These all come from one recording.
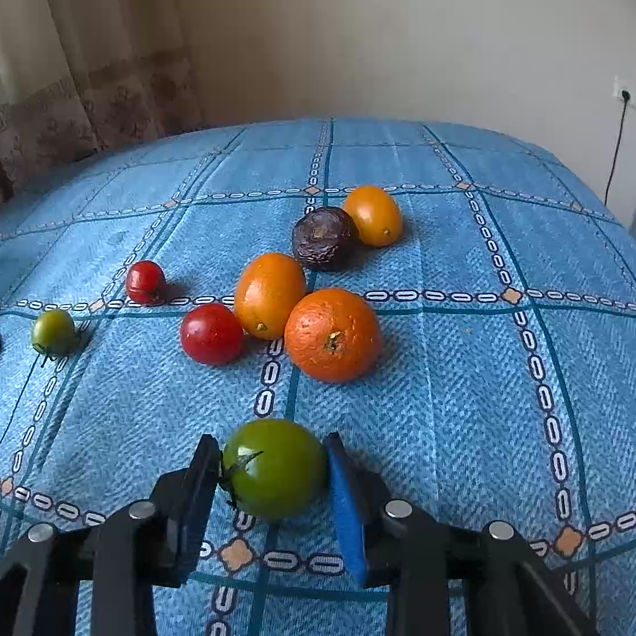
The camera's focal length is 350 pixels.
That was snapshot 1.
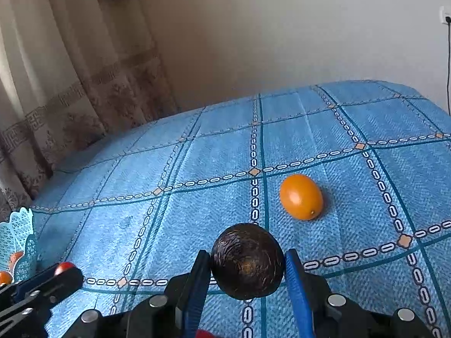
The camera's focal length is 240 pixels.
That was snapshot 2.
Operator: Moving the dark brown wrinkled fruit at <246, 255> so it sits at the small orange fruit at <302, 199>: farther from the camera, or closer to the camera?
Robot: farther
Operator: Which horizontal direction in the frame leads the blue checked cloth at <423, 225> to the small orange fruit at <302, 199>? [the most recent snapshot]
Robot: left
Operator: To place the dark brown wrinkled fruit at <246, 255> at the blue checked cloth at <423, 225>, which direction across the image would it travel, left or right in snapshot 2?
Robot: right
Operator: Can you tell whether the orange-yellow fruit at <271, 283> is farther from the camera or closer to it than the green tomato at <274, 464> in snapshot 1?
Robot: farther
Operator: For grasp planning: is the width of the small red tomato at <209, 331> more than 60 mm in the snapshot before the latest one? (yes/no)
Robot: no
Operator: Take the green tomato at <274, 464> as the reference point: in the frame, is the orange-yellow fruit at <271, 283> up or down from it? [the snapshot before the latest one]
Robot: up
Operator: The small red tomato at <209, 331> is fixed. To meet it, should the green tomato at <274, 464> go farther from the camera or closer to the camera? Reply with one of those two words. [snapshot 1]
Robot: farther
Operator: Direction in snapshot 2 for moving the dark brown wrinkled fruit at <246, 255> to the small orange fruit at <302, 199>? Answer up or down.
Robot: up
